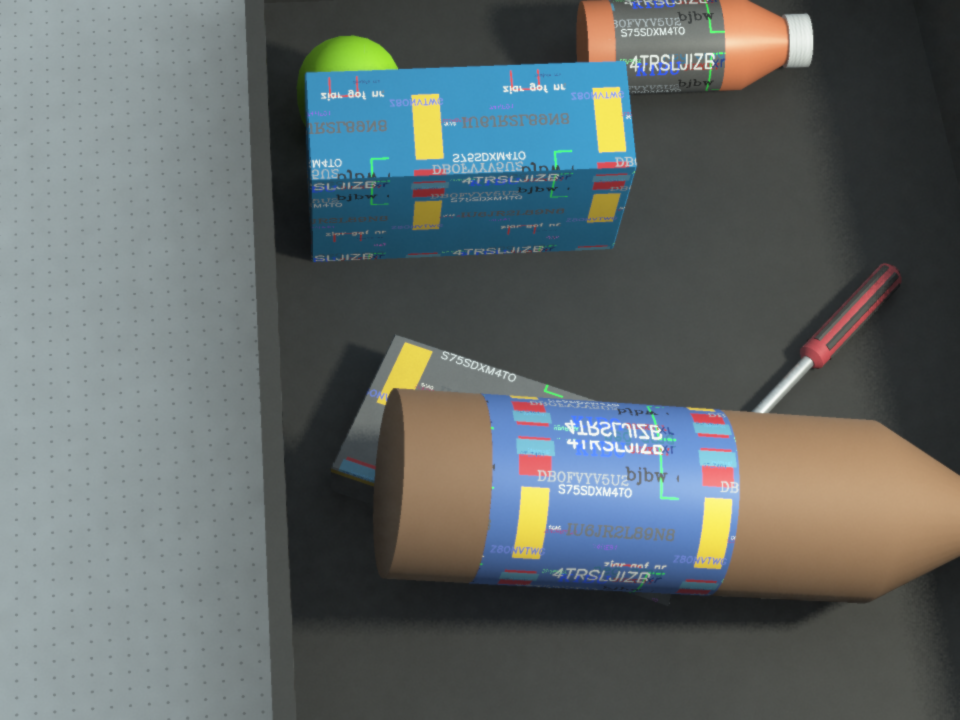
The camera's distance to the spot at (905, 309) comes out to 1.3 m.
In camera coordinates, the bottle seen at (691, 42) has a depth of 1.3 m.
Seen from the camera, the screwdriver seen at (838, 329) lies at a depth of 1.2 m.
